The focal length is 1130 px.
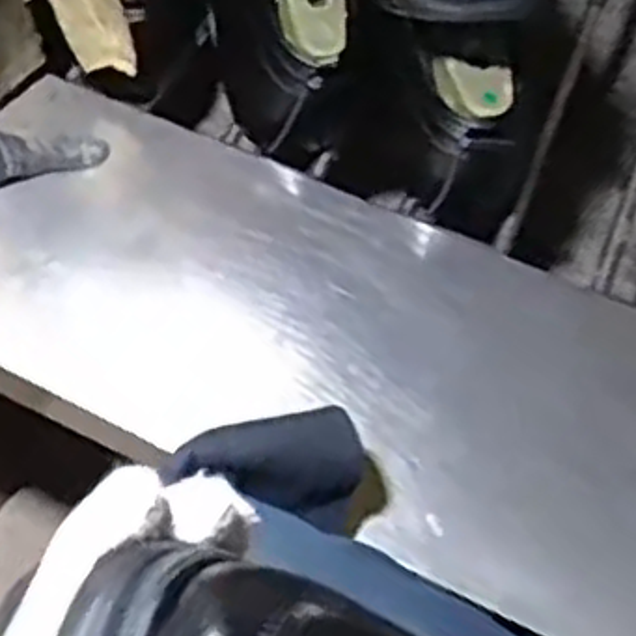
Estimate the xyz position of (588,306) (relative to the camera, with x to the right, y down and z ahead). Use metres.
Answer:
(0.159, -0.009, 0.707)

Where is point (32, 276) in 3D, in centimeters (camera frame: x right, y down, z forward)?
(-17.7, -2.4, 68.7)

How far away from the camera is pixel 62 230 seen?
0.70 m

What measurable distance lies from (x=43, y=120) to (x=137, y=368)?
19.0 centimetres

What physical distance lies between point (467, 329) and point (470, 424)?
59 millimetres

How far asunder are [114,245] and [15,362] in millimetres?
99

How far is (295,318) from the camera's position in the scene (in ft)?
2.24

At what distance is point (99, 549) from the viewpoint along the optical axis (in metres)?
0.28

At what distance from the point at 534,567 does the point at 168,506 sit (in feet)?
1.21

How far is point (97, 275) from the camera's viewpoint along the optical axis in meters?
0.69

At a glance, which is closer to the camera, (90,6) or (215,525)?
(215,525)

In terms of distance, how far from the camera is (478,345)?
27.08 inches

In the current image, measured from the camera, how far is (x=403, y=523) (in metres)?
0.63

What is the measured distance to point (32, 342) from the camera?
0.66 m

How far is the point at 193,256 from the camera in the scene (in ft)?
2.30

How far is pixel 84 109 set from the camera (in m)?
0.75

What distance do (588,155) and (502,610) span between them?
0.42 meters

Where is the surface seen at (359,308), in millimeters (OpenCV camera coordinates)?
(23, -7, 687)

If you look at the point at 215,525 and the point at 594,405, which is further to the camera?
the point at 594,405

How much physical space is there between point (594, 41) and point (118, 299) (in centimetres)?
49.8
